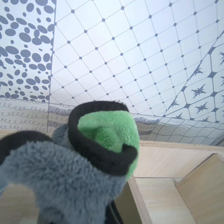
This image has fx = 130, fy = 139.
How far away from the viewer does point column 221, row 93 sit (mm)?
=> 535 mm
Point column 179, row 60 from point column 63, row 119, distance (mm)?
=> 383 mm
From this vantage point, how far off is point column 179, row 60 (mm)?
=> 399 mm
